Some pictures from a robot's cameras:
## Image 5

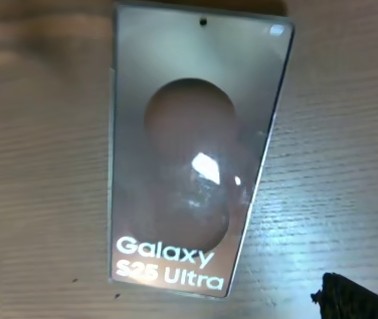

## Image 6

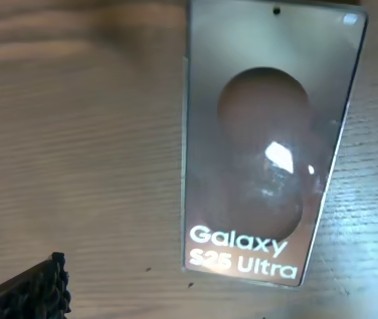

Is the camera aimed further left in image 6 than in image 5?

yes

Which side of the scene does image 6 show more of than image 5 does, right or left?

left

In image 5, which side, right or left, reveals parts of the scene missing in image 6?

right

